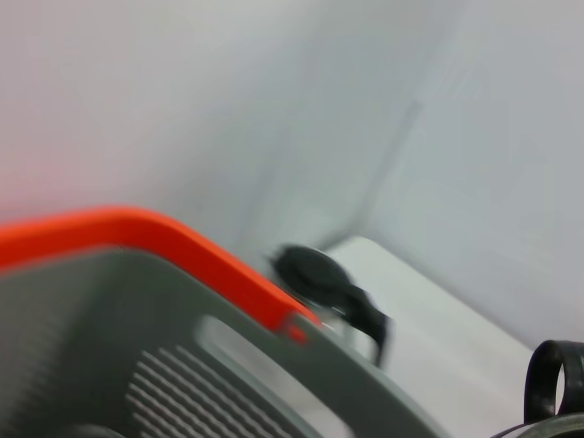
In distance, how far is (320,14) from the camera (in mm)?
486

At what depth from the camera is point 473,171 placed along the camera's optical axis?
2.724 feet

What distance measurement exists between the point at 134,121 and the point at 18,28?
9.9 cm

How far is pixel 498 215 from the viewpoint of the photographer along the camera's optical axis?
2.704ft

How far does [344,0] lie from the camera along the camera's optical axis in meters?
0.508

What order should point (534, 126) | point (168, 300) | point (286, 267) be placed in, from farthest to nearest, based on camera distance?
point (534, 126)
point (286, 267)
point (168, 300)

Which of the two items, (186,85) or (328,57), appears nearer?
(186,85)

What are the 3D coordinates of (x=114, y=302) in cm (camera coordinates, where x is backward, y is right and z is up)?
(-38.2, -11.0, -5.2)

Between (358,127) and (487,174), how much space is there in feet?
0.752

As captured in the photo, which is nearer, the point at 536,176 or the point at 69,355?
the point at 69,355

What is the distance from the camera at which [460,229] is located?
85.6 cm

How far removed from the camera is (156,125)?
15.17 inches

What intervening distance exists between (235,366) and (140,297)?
0.242 feet

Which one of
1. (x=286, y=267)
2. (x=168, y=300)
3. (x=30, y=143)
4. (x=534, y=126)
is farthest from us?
(x=534, y=126)

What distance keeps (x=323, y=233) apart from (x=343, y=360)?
44.3 cm

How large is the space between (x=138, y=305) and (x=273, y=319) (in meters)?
0.091

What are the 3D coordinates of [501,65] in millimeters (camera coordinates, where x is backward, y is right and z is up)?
(-782, 266, 195)

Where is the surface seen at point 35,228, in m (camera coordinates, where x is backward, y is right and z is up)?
(-0.317, -0.132, -0.005)

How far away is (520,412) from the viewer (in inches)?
27.16

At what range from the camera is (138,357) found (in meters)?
0.403

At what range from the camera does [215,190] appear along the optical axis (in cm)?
49.3

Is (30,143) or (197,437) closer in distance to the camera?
(30,143)

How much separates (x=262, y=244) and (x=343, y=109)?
6.41 inches
